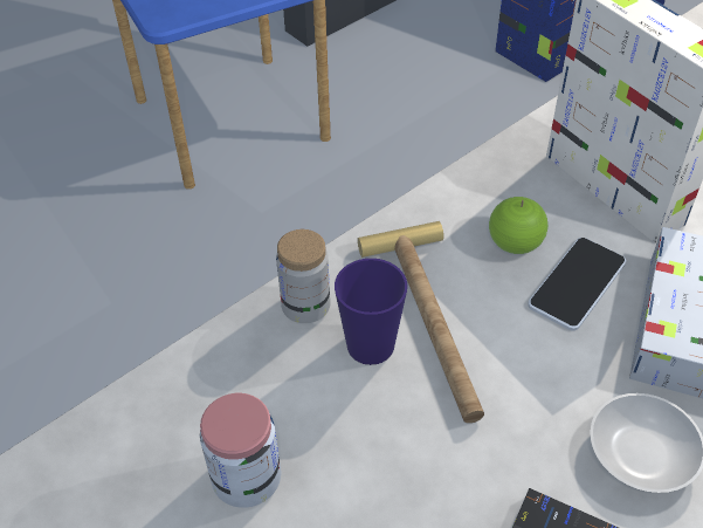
**Question:** Depth comparison between the spot at pixel 424,226 and the bowl @ 648,443: which is farther?
**Answer:** The spot at pixel 424,226 is deeper.

**Question:** From where this photo was taken, how far away is the jar @ 240,450?
**Answer:** Estimated at 0.88 meters.

**Question:** Is the spot at pixel 646,315 in excess of 0.5 meters from the lens?
**Answer:** yep

